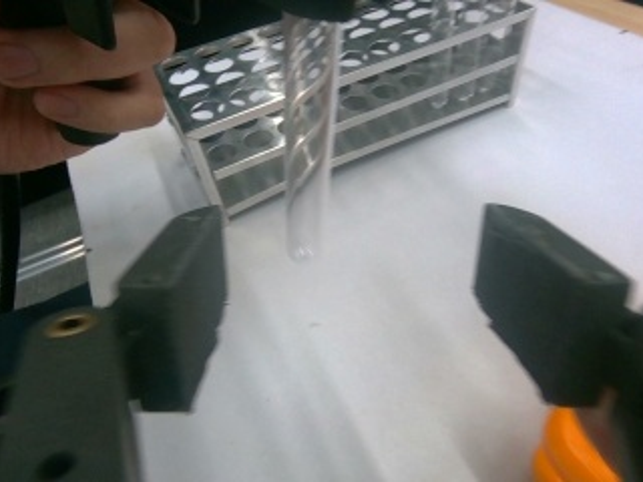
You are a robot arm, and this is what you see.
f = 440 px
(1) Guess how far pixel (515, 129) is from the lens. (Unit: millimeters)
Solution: 319 mm.
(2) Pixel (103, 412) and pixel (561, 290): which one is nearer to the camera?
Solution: Pixel (103, 412).
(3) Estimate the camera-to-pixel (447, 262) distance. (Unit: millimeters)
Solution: 246 mm.
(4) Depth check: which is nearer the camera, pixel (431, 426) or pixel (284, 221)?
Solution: Pixel (431, 426).
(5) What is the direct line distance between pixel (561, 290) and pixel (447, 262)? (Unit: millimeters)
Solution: 176 mm.
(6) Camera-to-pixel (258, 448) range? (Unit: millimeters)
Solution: 189 mm.
